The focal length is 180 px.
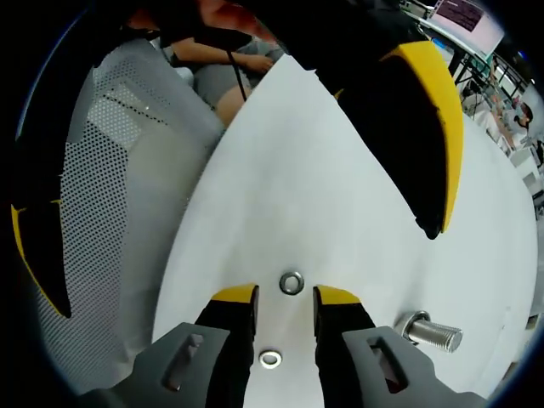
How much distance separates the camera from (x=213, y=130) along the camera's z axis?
0.577 ft

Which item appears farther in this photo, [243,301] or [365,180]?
[365,180]

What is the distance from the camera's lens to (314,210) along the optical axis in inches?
5.82

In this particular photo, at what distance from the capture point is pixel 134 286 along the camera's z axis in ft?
0.396

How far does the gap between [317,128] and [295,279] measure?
15.0cm

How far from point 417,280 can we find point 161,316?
0.242 m

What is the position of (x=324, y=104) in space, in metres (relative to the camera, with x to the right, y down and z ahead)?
(0.057, -0.129, 0.192)

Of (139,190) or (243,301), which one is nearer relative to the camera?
(243,301)

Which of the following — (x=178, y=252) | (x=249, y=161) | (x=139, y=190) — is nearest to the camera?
(x=139, y=190)

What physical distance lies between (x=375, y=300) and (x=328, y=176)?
0.117 metres

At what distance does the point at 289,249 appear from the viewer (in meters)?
0.138

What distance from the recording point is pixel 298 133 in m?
0.176

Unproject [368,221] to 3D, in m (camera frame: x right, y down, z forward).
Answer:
(0.077, 0.011, 0.142)

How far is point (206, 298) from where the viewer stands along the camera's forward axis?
12.7 centimetres

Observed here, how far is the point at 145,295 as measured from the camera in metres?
0.131

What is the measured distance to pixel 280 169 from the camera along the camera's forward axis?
16.2cm

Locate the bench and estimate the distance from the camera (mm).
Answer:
(280, 170), 162 mm

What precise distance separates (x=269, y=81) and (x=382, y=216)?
0.232 meters
